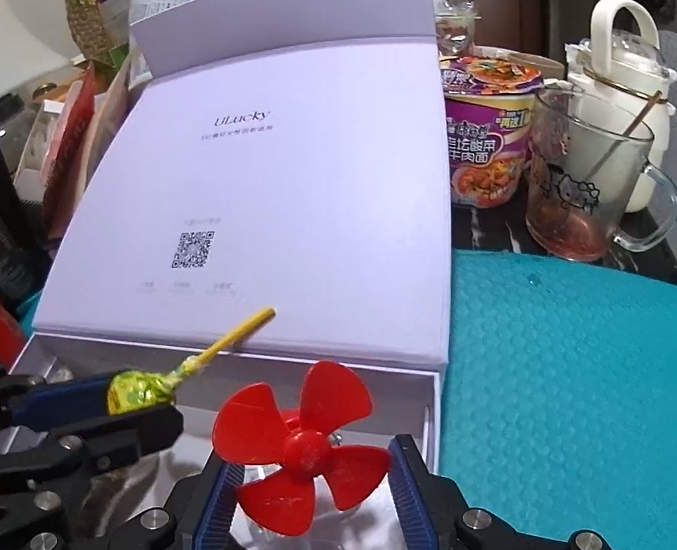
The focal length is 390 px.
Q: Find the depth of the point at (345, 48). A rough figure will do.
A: 23 cm
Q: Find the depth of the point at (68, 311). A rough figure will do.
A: 17 cm
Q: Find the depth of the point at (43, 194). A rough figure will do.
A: 26 cm
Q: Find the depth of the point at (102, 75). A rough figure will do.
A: 39 cm
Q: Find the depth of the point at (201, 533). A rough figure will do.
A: 6 cm
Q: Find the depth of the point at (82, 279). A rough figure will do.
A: 18 cm
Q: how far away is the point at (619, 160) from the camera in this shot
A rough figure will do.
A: 19 cm
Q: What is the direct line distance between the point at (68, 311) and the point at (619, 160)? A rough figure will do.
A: 33 cm
